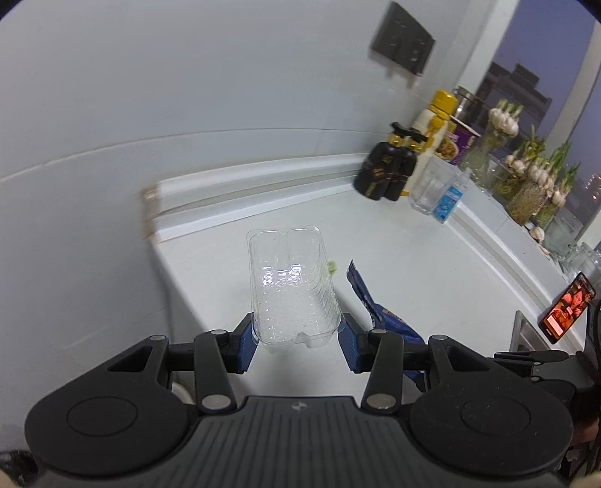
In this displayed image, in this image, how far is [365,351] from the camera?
0.101 metres

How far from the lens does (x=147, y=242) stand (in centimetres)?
29.2

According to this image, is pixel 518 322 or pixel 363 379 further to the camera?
pixel 518 322

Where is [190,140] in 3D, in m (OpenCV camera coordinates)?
(-0.108, -0.113, 0.248)

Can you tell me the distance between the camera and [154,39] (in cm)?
14.9

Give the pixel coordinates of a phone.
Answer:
(567, 308)

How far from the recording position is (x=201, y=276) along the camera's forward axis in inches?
10.40

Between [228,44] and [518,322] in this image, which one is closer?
[228,44]

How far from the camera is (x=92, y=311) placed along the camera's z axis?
0.288 meters

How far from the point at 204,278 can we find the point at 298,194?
211 mm

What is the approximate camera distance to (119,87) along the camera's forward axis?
160 millimetres

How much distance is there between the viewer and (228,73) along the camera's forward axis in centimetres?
22.0

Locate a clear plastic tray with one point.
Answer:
(291, 289)

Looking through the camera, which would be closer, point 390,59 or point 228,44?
point 228,44

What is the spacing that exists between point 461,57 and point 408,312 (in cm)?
62.6

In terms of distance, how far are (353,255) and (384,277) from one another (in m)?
0.052

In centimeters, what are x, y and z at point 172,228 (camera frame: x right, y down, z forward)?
(-14.1, -2.7, 28.9)

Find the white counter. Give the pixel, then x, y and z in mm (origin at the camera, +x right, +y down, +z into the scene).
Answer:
[394,244], at (154, -12, 422)

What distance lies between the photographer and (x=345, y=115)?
0.381 m

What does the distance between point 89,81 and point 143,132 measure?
2.98 inches
